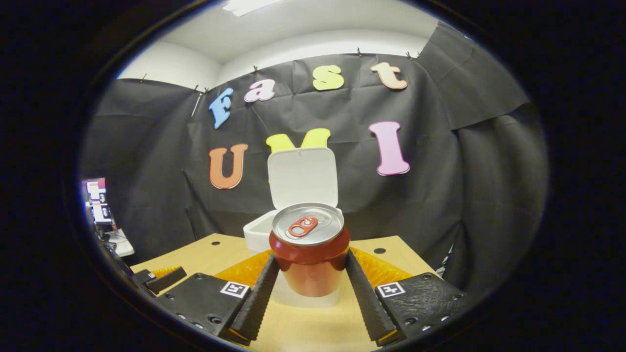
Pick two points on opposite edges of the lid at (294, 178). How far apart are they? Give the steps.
Real size: about 18.8 cm
Opposite edges: (269, 180), (336, 176)
Size in pixels = sqrt((336 - 269)^2 + (180 - 176)^2) = 67 px
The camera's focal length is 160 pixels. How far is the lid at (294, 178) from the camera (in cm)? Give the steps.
Distance = focal length * real size / size in pixels = 160 * 18.8 / 67 = 44.9 cm
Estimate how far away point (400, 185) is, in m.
0.665
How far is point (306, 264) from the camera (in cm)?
9.3
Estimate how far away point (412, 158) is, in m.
0.642
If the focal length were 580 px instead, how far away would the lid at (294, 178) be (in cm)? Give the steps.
Distance = focal length * real size / size in pixels = 580 * 18.8 / 67 = 162.7 cm
